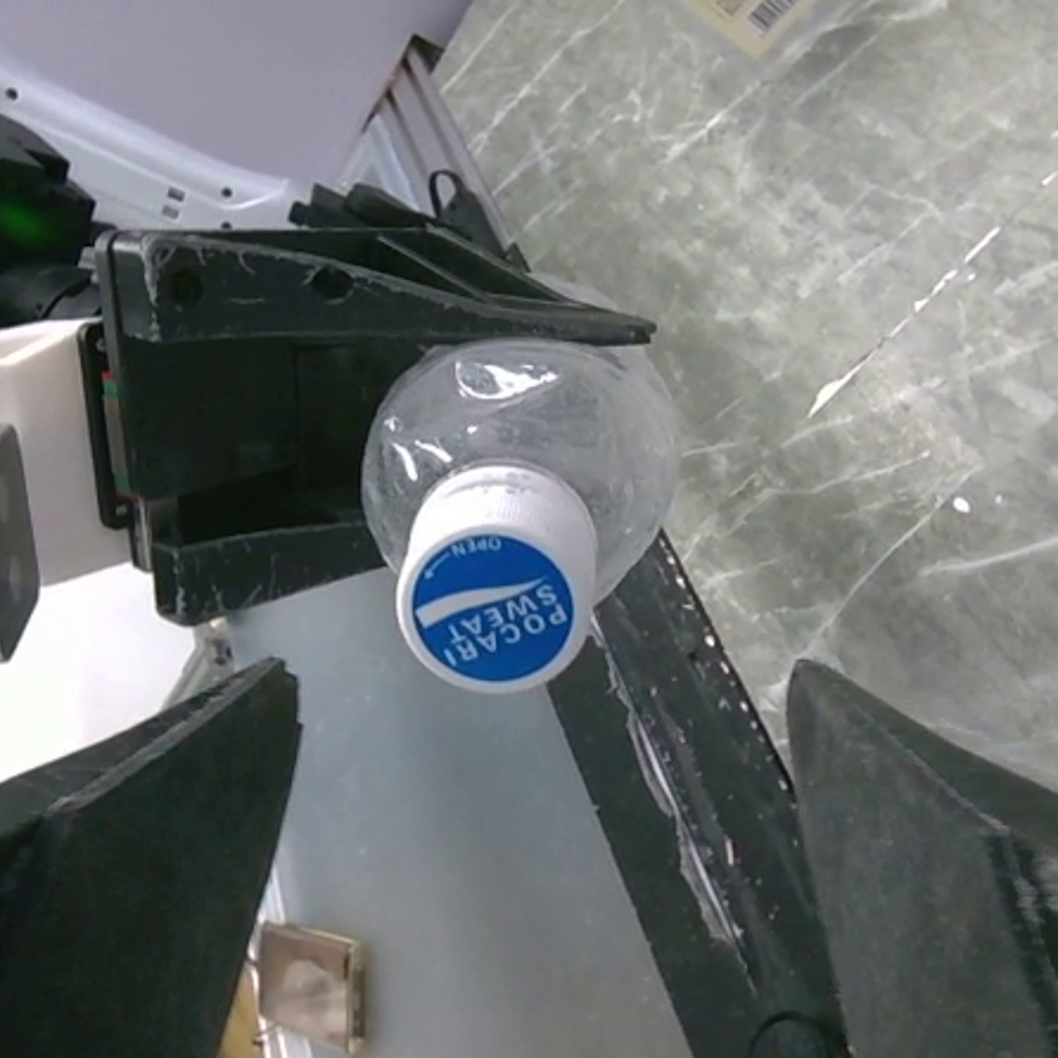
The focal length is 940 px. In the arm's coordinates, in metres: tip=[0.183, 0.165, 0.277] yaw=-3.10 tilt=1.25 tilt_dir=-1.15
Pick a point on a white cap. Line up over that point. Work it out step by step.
White cap: pixel (496, 580)
Going straight down, the gripper lands at: (541, 680)
Offset right in the image ≈ 0.008 m (measured in the arm's xy plane; from this camera angle, the point appears left of the landing spot)
Offset up in the image ≈ 0.014 m
Image right, in the arm's axes = (cos(yaw), sin(yaw)) = (cos(-3.10), sin(-3.10)) = (-0.999, -0.042)
Image up, in the arm's axes = (-sin(yaw), cos(yaw)) = (0.042, -0.999)
Move = offset right × image right + offset up × image up = 0.008 × (-0.999, -0.042) + 0.014 × (0.042, -0.999) = (-0.007, -0.014) m
Goal = tip + move = (0.183, 0.165) + (-0.007, -0.014) = (0.176, 0.151) m
Length of the move = √((-0.007)² + (-0.014)²) = 0.016 m
Lined up already (within 0.02 m)? 0.016 < 0.02, so yes
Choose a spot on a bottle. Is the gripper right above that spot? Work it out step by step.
Bottle: pixel (459, 504)
Going straight down, the gripper lands at: (541, 680)
Offset right in the image ≈ 0.000 m
Offset up in the image ≈ 0.026 m
Image right, in the arm's axes = (cos(yaw), sin(yaw)) = (cos(-3.10), sin(-3.10)) = (-0.999, -0.042)
Image up, in the arm's axes = (-sin(yaw), cos(yaw)) = (0.042, -0.999)
Move = offset right × image right + offset up × image up = 0.000 × (-0.999, -0.042) + 0.026 × (0.042, -0.999) = (0.001, -0.026) m
Goal = tip + move = (0.183, 0.165) + (0.001, -0.026) = (0.184, 0.139) m
Length of the move = √(0.001² + (-0.026)²) = 0.026 m
Lined up (within 0.02 m)? 0.026 ≥ 0.02, so no
